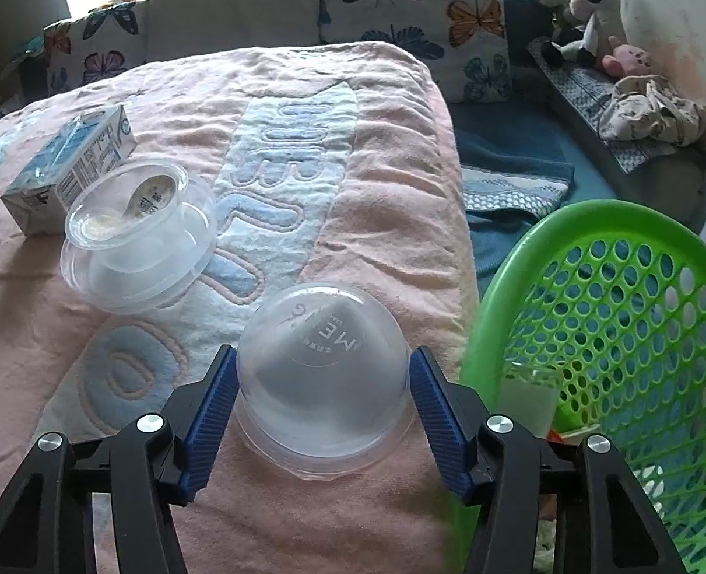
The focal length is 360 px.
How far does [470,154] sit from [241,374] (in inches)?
29.87

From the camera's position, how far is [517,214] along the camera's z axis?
60.1 cm

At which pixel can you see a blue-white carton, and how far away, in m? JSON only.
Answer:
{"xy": [71, 171], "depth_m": 0.168}

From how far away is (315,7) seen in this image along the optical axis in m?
0.79

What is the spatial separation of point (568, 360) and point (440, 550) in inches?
10.01

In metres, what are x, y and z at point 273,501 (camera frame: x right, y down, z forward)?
(-0.025, 0.074, 0.104)

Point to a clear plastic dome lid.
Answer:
[322, 370]

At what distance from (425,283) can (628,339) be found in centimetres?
22.1

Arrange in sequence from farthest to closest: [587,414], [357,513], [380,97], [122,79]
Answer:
1. [122,79]
2. [587,414]
3. [380,97]
4. [357,513]

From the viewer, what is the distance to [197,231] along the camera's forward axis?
0.18 metres

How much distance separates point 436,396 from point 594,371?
27.6 cm

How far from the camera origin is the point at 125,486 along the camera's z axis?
0.170 ft

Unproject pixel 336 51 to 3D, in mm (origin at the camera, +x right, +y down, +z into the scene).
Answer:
(-15, -279, 360)

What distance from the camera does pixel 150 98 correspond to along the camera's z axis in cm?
31.0

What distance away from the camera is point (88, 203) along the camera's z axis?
0.15m

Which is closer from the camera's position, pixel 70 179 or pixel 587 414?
pixel 70 179

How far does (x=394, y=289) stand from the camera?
0.15 meters

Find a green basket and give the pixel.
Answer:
[642, 352]

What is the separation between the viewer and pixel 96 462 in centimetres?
6.0

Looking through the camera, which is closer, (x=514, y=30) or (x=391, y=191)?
(x=391, y=191)
